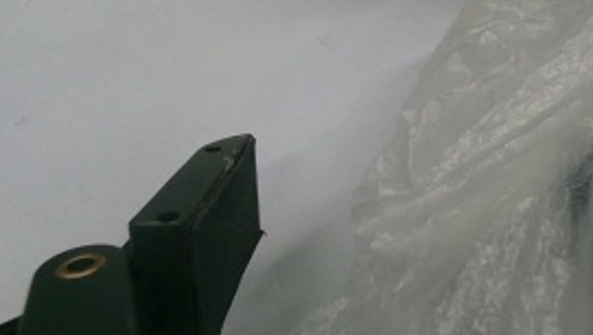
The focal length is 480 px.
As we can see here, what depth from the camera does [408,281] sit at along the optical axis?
0.09m

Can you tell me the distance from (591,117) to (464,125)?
0.03m

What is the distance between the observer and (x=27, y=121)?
14.8cm

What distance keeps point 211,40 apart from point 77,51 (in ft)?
0.14

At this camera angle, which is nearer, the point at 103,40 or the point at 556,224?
the point at 556,224

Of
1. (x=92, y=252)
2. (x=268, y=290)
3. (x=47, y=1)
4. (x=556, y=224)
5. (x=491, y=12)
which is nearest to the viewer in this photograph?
(x=92, y=252)

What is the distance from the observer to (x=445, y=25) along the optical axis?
0.504 feet

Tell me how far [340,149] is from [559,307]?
68 mm

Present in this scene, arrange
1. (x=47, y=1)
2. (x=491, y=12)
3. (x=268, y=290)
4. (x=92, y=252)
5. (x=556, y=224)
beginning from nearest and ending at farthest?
(x=92, y=252) → (x=556, y=224) → (x=268, y=290) → (x=491, y=12) → (x=47, y=1)

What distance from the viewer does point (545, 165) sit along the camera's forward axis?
0.345ft

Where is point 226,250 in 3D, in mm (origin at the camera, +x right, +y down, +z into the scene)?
(-11, 14, 81)

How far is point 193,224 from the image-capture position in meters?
0.07

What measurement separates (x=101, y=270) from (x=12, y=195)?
84 mm

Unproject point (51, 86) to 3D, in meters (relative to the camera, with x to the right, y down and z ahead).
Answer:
(-0.074, -0.025, 0.155)

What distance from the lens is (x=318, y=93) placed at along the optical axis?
143mm

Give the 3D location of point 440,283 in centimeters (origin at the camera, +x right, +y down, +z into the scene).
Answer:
(2.9, 2.3, 9.3)

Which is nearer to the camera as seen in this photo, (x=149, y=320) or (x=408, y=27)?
(x=149, y=320)

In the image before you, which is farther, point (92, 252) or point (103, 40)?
point (103, 40)

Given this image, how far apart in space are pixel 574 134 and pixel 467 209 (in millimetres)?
36

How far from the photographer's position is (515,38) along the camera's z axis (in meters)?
0.14

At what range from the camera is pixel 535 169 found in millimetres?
105

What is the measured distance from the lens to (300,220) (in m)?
0.12

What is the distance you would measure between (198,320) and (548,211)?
0.07 meters
